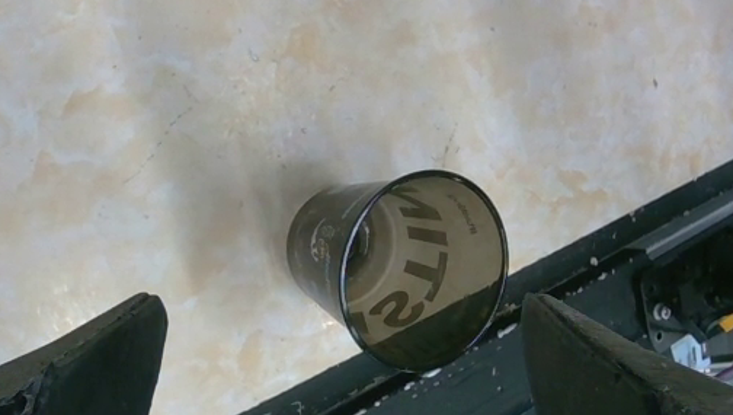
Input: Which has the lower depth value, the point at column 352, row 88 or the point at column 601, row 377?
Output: point at column 601, row 377
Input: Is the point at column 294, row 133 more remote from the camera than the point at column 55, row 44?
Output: yes
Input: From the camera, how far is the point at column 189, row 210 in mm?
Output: 312
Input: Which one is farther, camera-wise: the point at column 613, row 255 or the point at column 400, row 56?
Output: point at column 613, row 255
